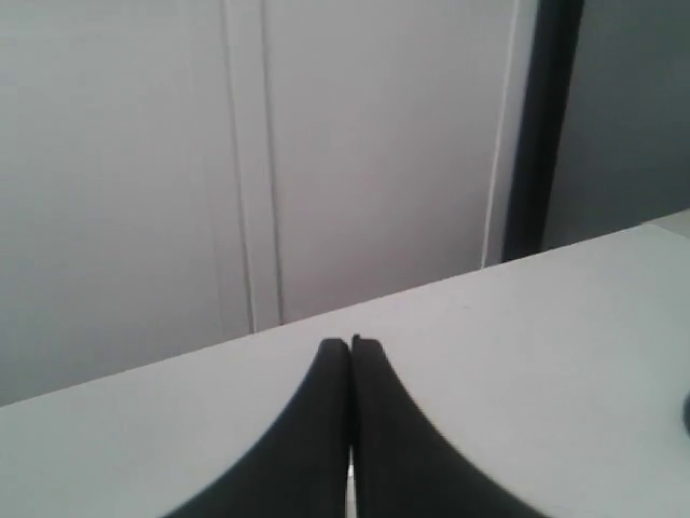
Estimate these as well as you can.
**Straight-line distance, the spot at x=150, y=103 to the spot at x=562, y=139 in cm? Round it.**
90

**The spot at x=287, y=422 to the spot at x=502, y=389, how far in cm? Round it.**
49

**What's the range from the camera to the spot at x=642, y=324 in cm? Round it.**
62

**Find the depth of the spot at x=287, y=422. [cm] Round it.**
8

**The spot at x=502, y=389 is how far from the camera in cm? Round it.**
52

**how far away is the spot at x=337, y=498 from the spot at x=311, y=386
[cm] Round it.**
3

